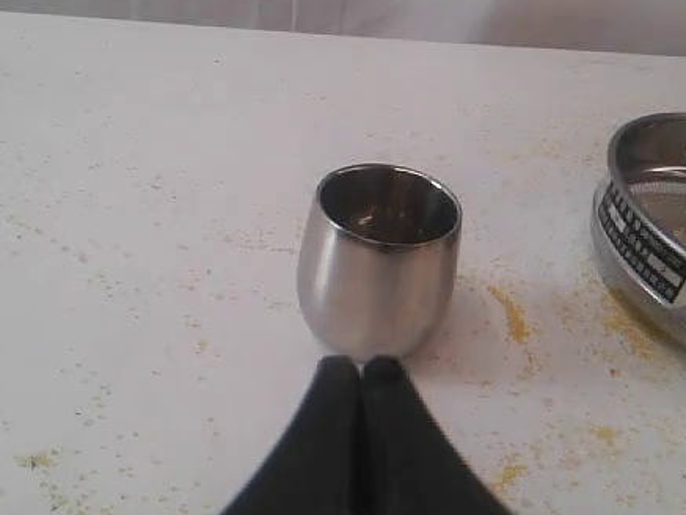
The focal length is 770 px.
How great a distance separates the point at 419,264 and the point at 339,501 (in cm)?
24.1

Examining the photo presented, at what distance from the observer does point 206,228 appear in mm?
431

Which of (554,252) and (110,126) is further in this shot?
(110,126)

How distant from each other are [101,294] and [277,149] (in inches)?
6.91

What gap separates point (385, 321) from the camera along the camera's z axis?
1.088 ft

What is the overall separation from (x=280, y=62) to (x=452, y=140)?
0.166 m

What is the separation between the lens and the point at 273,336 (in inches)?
14.45

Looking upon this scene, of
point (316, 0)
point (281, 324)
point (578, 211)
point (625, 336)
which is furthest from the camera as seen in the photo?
point (316, 0)

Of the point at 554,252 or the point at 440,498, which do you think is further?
the point at 554,252

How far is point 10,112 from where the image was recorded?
0.511 metres

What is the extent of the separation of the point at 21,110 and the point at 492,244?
1.049ft

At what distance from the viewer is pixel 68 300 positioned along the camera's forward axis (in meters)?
0.370

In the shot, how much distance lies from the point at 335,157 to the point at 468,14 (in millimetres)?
324

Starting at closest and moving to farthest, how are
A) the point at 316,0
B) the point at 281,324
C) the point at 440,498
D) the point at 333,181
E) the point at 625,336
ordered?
the point at 440,498
the point at 333,181
the point at 281,324
the point at 625,336
the point at 316,0

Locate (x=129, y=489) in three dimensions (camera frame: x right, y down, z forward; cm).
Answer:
(-7.9, 8.5, 29.3)

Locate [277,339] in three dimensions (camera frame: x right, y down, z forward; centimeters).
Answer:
(-3.1, 3.8, 36.5)

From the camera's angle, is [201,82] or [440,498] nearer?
[440,498]

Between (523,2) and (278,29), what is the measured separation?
24.2 cm

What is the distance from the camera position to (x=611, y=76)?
2.268 ft

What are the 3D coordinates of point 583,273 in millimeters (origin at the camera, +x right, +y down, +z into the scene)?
(136, 9, 441)

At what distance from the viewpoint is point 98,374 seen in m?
0.335

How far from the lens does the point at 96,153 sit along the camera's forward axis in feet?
1.580

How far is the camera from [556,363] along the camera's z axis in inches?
14.84
